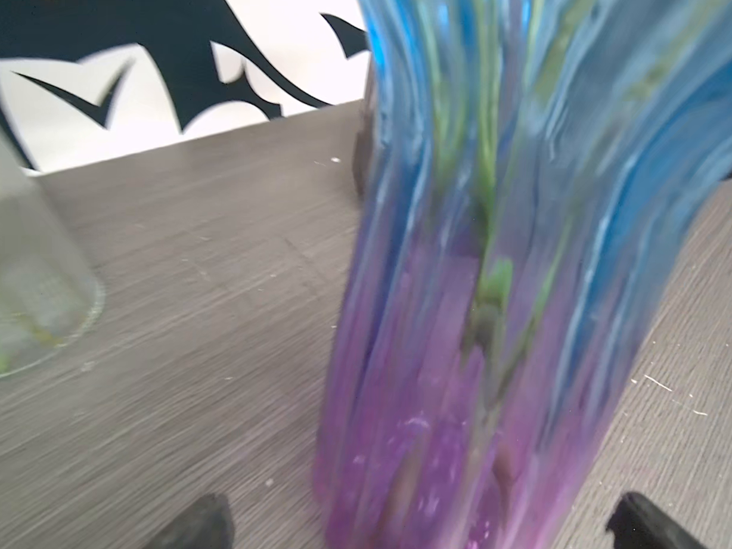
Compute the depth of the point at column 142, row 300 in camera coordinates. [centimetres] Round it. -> 28 centimetres
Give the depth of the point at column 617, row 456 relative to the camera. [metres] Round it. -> 0.20 metres
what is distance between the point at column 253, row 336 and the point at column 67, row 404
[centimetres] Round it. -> 9 centimetres
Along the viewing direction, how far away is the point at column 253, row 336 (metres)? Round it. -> 0.26 metres
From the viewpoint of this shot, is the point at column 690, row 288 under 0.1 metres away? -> no
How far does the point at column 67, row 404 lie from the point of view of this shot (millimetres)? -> 224 millimetres
